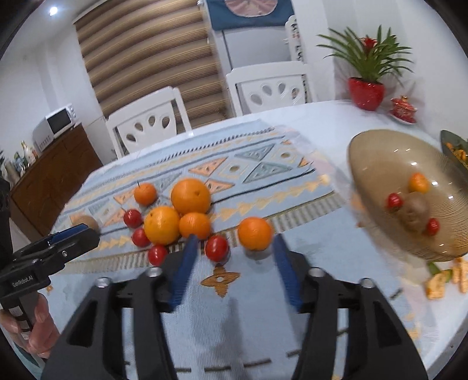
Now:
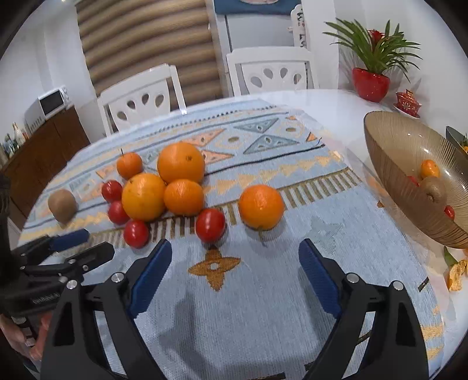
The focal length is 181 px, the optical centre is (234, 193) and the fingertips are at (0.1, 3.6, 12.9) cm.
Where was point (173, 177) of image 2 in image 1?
[185, 210]
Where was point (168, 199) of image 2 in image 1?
[182, 228]
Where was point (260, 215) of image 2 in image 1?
[253, 241]
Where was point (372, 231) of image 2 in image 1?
[348, 249]
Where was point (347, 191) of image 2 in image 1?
[329, 214]
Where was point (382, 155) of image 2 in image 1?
[361, 179]
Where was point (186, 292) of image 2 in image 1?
[199, 299]
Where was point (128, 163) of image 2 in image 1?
[144, 193]
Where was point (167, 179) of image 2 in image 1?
[180, 210]
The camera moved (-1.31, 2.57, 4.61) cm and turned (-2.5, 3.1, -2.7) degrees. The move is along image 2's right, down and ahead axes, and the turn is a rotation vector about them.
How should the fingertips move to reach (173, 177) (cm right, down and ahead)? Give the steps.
Same point in image 1: (185, 210)
Lens distortion: small
Corrected for the turn = (185, 210) rotated by (2.5, -3.1, 2.7) degrees = (174, 200)
Shift in y = 200 - 177 = 23 px
Pixels from centre = 200 - 193 = 7 px
Depth = (focal length * move down - pixels from centre * move ahead) / shift = (181 * 2.57 - 7 * 4.61) / 23 = (465.17 - 32.27) / 23 = 432.9 / 23 = 18.8 cm
Right of the camera: about -6.6 cm
Down from the camera: about -1.7 cm
From the fingertips = (right, down, depth) - fingertips = (-6.6, -1.7, 18.8) - (0.1, 3.6, 12.9) = (-6.7, -5.3, 5.9) cm
Would the fingertips close on that exact spot? no
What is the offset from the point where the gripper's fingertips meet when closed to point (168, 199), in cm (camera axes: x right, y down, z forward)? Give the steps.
Same point in image 1: (182, 228)
Lens distortion: too large to triangulate
Depth by eye: about 16.9 cm
Right of the camera: about -6.5 cm
Down from the camera: about 0.6 cm
From the fingertips = (right, down, depth) - fingertips = (-6.5, 0.6, 16.9) - (0.1, 3.6, 12.9) = (-6.6, -3.0, 4.0) cm
Would the fingertips close on that exact spot? no
